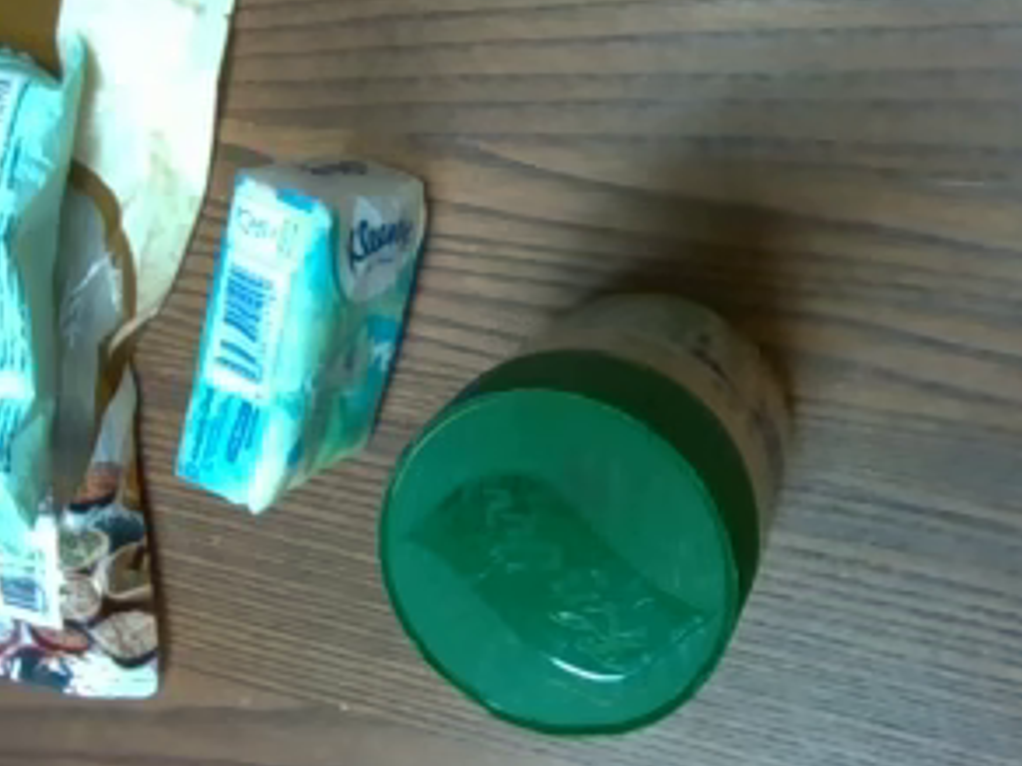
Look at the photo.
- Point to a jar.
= (572, 550)
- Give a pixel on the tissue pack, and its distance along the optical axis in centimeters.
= (292, 323), 23.9 centimetres
